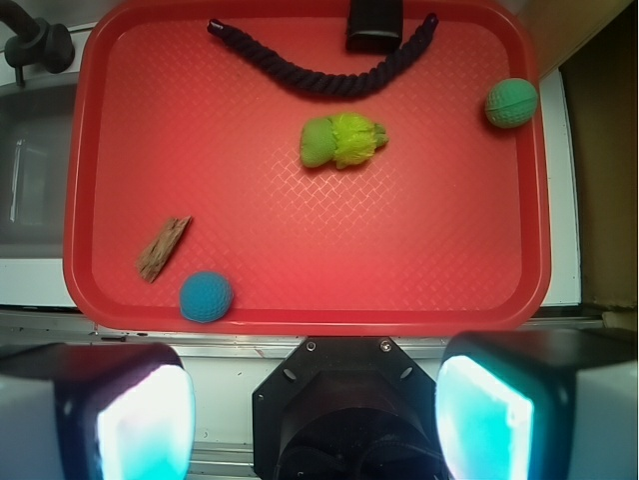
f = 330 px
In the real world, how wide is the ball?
42 mm.
